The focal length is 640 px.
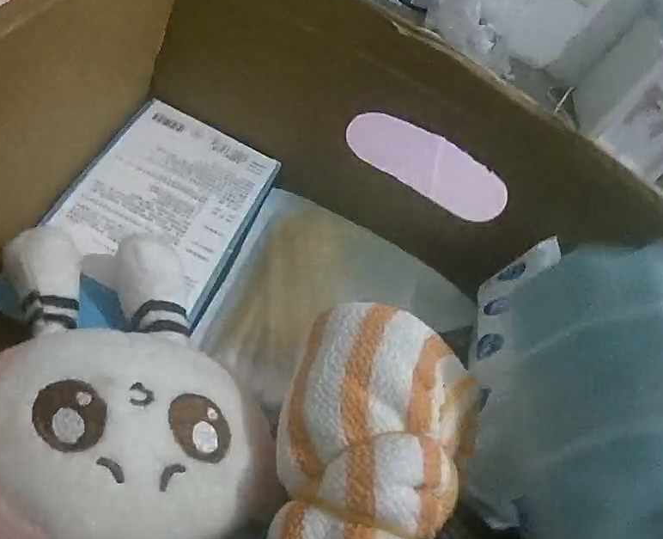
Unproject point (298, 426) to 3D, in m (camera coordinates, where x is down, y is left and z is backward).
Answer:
(0.033, 0.007, -0.130)

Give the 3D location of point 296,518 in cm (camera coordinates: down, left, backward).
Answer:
(4.8, 0.7, -11.7)

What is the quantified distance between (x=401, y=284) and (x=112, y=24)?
6.23 inches

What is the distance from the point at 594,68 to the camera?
170.4 centimetres

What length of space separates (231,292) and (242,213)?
0.042m

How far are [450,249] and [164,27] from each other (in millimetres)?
172

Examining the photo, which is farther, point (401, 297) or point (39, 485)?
point (401, 297)

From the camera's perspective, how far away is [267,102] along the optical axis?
294 millimetres

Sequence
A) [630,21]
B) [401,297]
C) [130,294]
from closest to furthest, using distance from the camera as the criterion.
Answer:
[130,294] < [401,297] < [630,21]

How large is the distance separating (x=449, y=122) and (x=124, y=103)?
14.5 cm

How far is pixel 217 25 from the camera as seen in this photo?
272 mm

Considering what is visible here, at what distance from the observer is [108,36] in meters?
0.225

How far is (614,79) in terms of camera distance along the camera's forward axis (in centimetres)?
159.7

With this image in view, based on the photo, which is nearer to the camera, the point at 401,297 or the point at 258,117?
the point at 401,297

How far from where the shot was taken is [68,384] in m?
0.146

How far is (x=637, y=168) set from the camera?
1667 mm

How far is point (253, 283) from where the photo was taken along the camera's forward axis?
0.844 feet

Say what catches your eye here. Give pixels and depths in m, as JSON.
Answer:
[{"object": "pink-and-white plush toy", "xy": [105, 452], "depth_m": 0.139}, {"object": "knotted orange-striped white towel", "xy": [371, 452], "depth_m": 0.121}]
